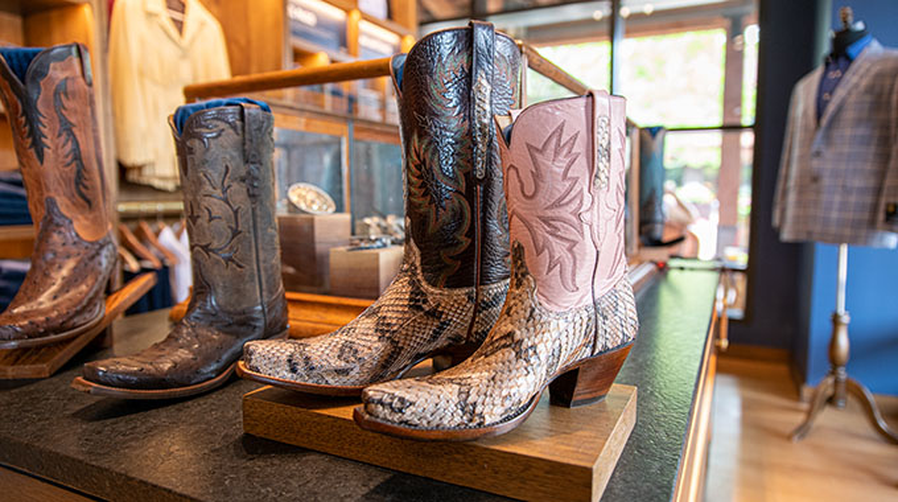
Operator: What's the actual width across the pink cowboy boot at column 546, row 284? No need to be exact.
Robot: 119 mm
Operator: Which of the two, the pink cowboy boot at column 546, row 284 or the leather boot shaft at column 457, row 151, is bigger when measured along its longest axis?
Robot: The pink cowboy boot
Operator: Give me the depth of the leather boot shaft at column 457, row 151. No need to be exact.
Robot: 736 mm
